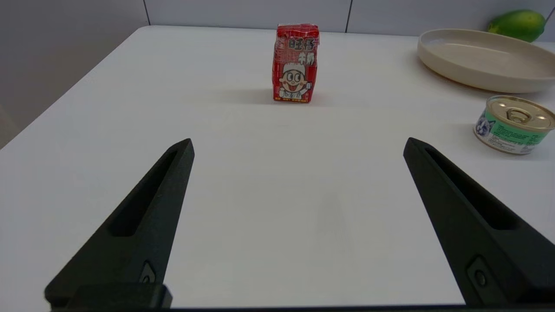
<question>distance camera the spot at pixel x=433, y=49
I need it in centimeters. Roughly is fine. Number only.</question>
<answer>51</answer>
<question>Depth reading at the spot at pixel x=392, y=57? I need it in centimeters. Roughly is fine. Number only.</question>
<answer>49</answer>
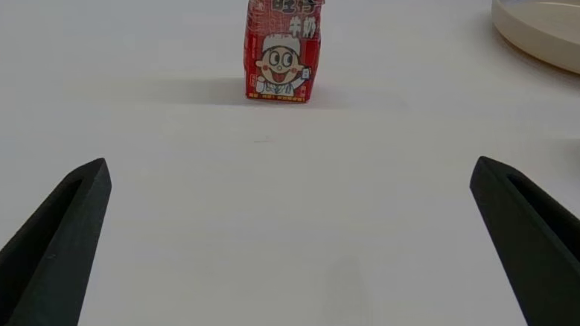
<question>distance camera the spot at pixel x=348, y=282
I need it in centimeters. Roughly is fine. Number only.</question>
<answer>23</answer>
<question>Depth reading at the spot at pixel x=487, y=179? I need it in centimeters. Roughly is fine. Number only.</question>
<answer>12</answer>
